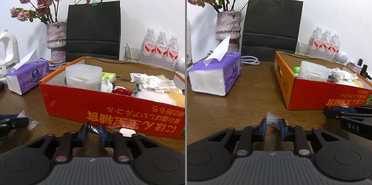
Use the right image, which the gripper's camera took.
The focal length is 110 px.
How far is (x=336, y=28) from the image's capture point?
0.523 metres

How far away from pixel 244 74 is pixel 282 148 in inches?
10.44

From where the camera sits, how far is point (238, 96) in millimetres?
228

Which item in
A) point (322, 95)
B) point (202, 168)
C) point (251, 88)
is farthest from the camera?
point (251, 88)

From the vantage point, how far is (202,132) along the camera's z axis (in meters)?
0.130

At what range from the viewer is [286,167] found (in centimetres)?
4.6

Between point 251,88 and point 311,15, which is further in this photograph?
point 311,15

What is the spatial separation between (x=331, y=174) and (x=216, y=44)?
712mm

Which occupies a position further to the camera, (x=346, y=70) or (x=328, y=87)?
(x=346, y=70)

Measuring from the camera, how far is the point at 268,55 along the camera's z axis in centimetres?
48.0

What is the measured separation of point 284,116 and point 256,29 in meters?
0.409

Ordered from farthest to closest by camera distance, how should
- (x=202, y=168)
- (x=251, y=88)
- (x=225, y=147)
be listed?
(x=251, y=88) > (x=225, y=147) > (x=202, y=168)

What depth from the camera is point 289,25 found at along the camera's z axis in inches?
16.56

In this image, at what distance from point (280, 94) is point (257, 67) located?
189 mm

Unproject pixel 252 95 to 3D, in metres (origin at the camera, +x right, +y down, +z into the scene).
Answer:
(-0.062, 0.007, 0.238)

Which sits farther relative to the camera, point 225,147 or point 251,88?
point 251,88

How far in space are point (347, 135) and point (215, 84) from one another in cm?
29.8

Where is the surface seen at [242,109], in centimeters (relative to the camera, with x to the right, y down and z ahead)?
(-7.2, 3.3, 19.5)

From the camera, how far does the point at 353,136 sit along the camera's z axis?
0.171 metres

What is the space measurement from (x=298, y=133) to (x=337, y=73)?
0.280m

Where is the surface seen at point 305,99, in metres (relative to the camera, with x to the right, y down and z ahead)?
(0.050, 0.013, 0.199)

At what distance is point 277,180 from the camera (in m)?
0.037

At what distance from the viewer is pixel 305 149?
0.208 ft
